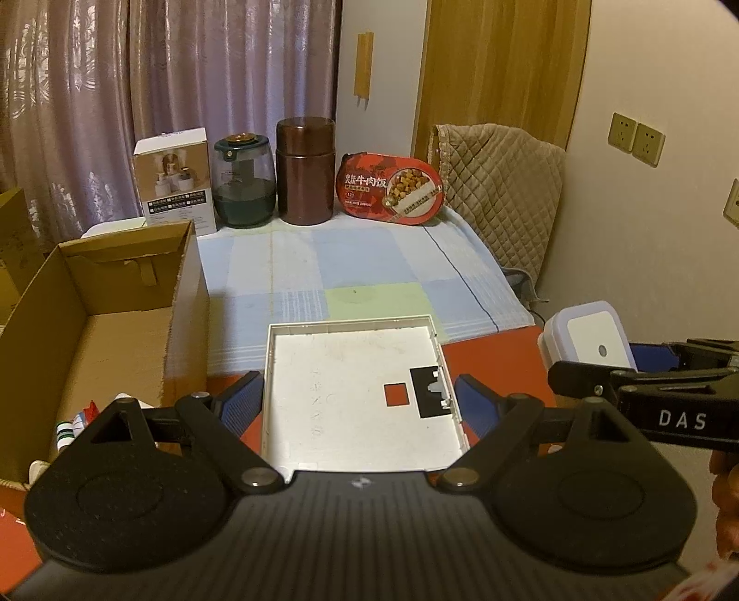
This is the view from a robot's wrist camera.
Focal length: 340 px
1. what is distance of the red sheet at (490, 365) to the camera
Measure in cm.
Depth: 40.4 centimeters.
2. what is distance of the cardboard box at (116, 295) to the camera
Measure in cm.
Depth: 39.7 centimeters.
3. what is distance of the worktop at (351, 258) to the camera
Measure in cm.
Depth: 56.5 centimeters.
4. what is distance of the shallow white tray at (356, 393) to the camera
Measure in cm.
Depth: 15.4 centimeters.
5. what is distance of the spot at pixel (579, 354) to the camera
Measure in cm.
Depth: 16.8 centimeters.
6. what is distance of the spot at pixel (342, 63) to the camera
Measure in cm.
Depth: 113.2 centimeters.
